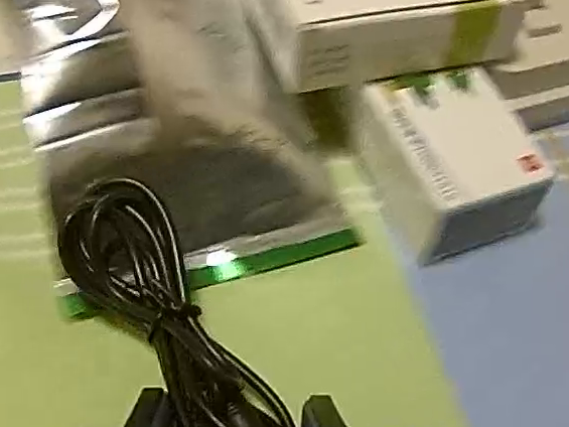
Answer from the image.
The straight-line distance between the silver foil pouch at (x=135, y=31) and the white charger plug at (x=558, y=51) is 13 cm.
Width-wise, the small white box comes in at 5 cm.
